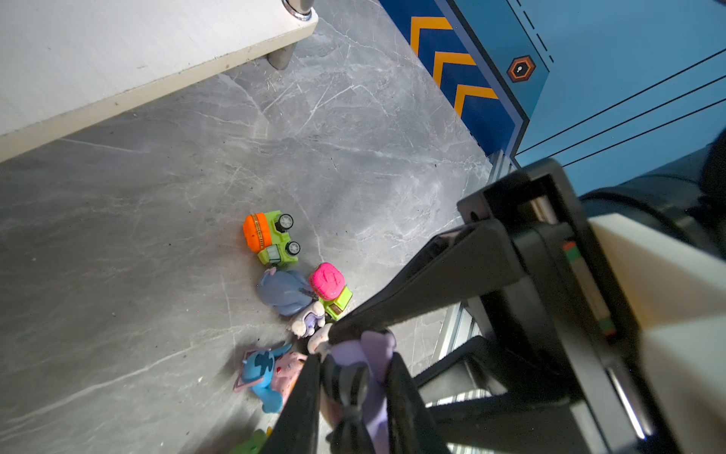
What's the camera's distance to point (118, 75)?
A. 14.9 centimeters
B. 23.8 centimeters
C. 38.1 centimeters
A
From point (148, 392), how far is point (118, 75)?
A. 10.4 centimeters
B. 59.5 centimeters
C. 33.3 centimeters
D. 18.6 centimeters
D
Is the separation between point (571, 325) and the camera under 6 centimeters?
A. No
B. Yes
A
